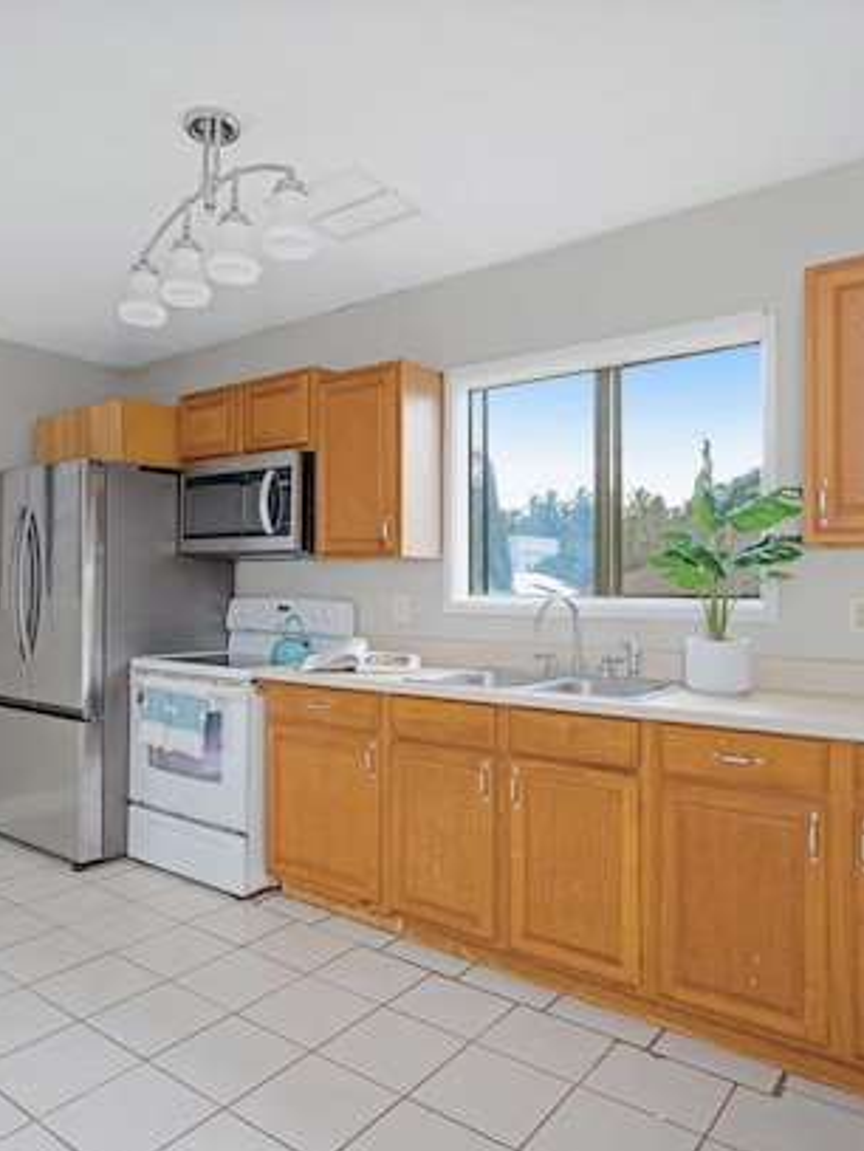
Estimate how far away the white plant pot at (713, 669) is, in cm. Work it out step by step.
Endpoints: (683, 666), (751, 666)
Actual size ≈ 21.0 cm
Apparent size = 751 − 683 = 68 px
Focal length ≈ 810 px
Distance from the camera = focal length × actual size ÷ apparent size = 810 × 21.0 ÷ 68 = 250.1 cm
